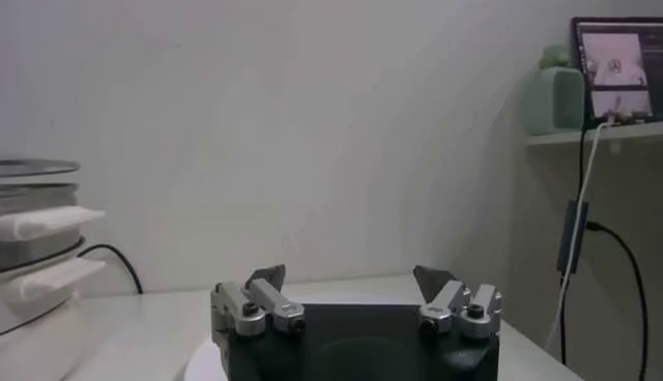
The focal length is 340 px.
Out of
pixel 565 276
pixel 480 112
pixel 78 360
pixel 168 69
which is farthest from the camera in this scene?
pixel 480 112

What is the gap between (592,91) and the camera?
29.76 inches

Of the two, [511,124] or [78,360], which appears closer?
[78,360]

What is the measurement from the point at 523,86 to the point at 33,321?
907 mm

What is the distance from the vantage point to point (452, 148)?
0.729 m

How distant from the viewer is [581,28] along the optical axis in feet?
2.501

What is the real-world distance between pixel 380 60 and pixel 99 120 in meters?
0.545

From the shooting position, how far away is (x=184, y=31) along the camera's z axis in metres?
0.623

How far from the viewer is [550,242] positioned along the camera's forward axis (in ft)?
2.581

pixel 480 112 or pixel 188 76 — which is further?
pixel 480 112

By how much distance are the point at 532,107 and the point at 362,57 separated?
38.6 cm

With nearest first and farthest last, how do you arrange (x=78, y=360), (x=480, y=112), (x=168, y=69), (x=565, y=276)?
(x=78, y=360) < (x=565, y=276) < (x=168, y=69) < (x=480, y=112)

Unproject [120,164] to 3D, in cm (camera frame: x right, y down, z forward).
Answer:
(-39.9, -5.2, 62.5)

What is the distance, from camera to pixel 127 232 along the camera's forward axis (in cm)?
63.5

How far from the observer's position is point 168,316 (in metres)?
0.546

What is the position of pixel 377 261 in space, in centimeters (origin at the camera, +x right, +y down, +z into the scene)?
(8.9, 14.7, 71.9)

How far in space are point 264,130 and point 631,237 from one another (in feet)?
2.928

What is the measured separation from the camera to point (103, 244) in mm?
623

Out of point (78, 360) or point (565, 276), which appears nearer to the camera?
point (78, 360)

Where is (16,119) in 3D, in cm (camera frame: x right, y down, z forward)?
(-56.8, -12.9, 59.9)

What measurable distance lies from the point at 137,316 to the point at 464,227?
2.135ft

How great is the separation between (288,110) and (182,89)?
199 mm

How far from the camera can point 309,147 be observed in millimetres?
677
